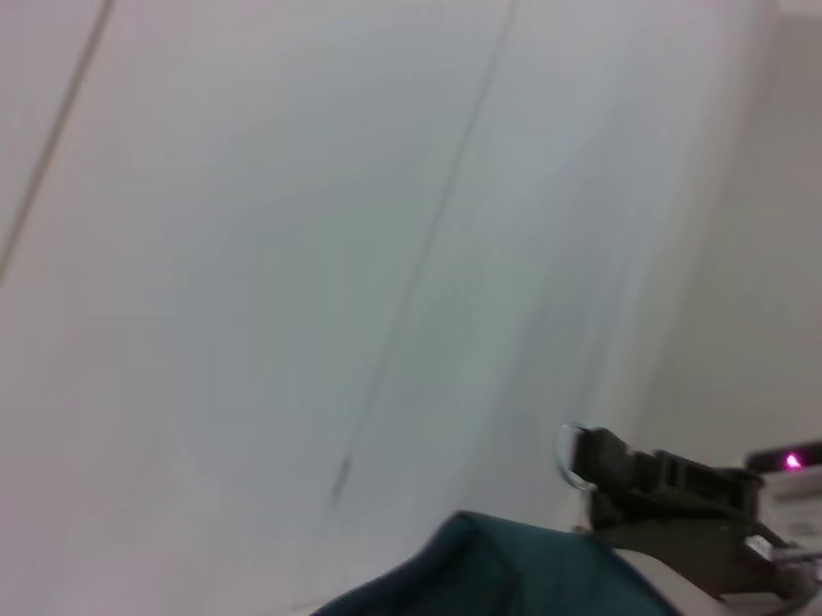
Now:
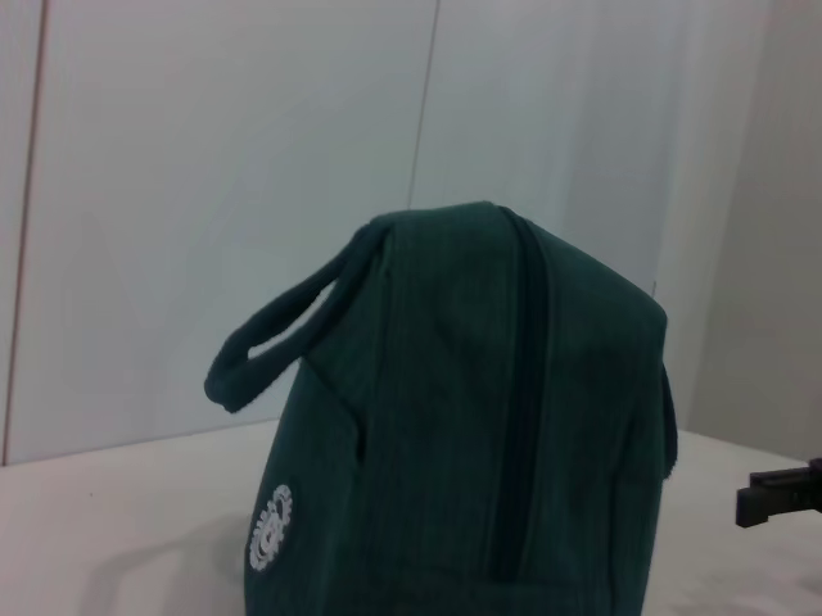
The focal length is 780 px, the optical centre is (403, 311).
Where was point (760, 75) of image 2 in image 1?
[685, 295]
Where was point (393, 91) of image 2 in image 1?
[374, 282]
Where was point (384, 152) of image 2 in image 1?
[351, 343]
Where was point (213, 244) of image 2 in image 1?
[144, 438]
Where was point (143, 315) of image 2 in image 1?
[37, 523]
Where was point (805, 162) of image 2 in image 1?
[716, 387]
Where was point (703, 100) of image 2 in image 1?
[636, 314]
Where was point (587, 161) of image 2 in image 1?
[532, 363]
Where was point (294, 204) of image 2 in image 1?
[246, 395]
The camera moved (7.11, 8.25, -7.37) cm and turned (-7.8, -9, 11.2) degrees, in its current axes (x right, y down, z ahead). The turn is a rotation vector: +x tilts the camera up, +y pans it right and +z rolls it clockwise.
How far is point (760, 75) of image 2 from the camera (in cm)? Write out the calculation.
In image 1: (685, 295)
Lens distortion: small
Without the rotation = (685, 295) rotated by (7.8, 9, -11.2) degrees = (819, 110)
Disparity in x = 819 - 760 = 59 px
Pixels from centre = 819 - 403 = 416 px
Depth = (focal length * move right - pixels from centre * move ahead) / disparity = (780 * 7.11 - 416 * (-7.37)) / 59 = (5545.8 - (-3065.92)) / 59 = 8611.72 / 59 = 146.0 cm
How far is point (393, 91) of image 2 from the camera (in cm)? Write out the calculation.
In image 1: (374, 282)
Lens distortion: small
Without the rotation = (374, 282) rotated by (7.8, 9, -11.2) degrees = (481, 169)
Disparity in x = 481 - 393 = 88 px
Pixels from centre = 481 - 403 = 78 px
Depth = (focal length * move right - pixels from centre * move ahead) / disparity = (780 * 7.11 - 78 * (-7.37)) / 88 = (5545.8 - (-574.86)) / 88 = 6120.66 / 88 = 69.6 cm
